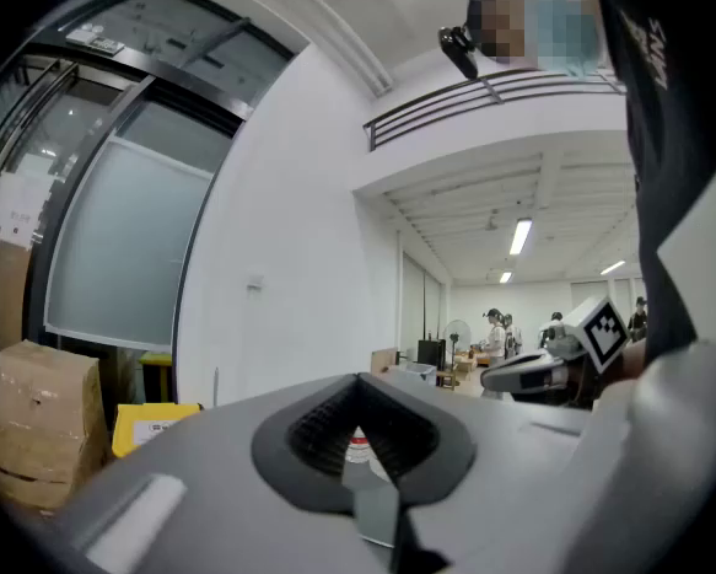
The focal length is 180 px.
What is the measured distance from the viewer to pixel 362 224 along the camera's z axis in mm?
1923

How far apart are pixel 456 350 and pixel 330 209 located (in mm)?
3992

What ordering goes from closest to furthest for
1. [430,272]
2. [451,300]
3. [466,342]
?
[466,342]
[430,272]
[451,300]

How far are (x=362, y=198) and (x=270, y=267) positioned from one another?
134.3 cm

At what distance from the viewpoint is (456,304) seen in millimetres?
5504

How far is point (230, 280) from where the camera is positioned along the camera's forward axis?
87.7cm

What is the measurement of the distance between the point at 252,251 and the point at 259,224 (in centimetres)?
18.2

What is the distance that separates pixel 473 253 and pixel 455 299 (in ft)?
7.406

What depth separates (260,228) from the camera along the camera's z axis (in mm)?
1028

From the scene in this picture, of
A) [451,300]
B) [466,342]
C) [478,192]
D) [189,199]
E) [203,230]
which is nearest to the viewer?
[203,230]

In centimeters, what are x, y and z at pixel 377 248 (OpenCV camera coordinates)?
(23.3, -44.9, 215.0)

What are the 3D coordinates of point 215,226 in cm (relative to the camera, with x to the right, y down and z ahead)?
(-75.3, -32.2, 80.4)

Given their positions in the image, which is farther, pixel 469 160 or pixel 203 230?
pixel 469 160

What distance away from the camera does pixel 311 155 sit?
135.9 centimetres

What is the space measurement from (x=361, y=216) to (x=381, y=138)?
1.156 m

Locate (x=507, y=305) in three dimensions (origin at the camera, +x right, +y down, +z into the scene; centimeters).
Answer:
(447.4, 55.0, 471.4)

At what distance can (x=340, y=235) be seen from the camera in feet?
5.354

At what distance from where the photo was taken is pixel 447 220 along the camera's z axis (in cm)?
261.0

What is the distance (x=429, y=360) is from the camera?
2.872m

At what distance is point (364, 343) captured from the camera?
1843 mm

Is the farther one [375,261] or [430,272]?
[430,272]

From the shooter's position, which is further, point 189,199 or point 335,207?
point 335,207

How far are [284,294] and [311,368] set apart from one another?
591mm
